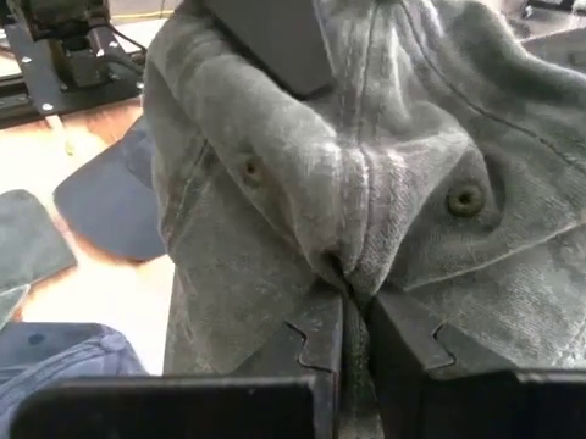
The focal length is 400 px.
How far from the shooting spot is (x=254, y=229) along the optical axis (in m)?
0.109

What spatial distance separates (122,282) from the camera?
1.207 ft

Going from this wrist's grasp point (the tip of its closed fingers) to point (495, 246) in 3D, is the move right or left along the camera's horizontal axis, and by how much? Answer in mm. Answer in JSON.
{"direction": "right", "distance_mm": 31}

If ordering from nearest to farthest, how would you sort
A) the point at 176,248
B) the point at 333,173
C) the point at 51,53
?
1. the point at 333,173
2. the point at 176,248
3. the point at 51,53

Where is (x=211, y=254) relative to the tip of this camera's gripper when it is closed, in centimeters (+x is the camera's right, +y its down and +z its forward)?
(-4.0, -0.9, 0.5)

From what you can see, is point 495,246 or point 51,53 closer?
point 495,246

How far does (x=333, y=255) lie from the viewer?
9.1cm

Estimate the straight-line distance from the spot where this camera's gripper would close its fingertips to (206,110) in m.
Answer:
0.063

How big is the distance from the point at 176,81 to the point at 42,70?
504 mm

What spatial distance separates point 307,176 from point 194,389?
61 millimetres

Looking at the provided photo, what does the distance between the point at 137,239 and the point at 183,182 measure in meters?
0.288

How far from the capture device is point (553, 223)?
8.8cm

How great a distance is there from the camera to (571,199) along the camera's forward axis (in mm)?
87

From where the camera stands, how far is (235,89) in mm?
103

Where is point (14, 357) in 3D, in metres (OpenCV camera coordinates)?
(-0.210, 0.105, 0.309)

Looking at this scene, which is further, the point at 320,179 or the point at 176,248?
the point at 176,248

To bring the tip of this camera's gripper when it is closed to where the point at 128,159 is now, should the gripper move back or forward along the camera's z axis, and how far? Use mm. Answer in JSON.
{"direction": "forward", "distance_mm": 290}

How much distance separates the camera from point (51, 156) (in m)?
0.459

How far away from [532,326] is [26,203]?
1.335 ft

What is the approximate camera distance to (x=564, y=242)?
96 mm

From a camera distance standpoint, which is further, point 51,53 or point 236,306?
point 51,53

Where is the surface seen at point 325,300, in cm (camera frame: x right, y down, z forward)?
(0.7, 1.7, 8.4)

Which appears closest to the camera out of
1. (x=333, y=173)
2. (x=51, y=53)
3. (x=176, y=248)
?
(x=333, y=173)

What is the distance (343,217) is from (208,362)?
0.061 meters

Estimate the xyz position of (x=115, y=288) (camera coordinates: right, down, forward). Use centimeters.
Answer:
(-15.8, 6.2, 36.3)

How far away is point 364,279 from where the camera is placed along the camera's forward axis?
0.087 metres
